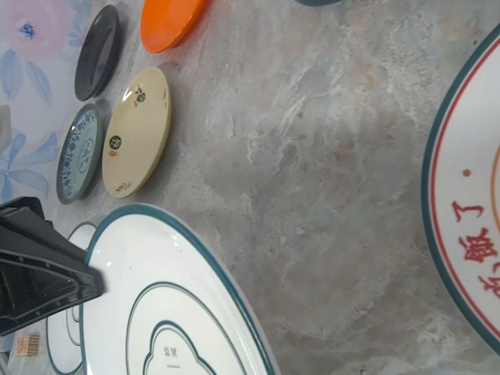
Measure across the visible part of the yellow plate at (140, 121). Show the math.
Actual size ≈ 15.2 cm
Opposite edges: (113, 196), (161, 71)
Apparent size = √((161 - 113)² + (196 - 71)²) = 134 px
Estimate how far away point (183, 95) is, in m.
0.403
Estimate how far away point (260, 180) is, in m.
0.290
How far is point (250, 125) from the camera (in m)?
0.313
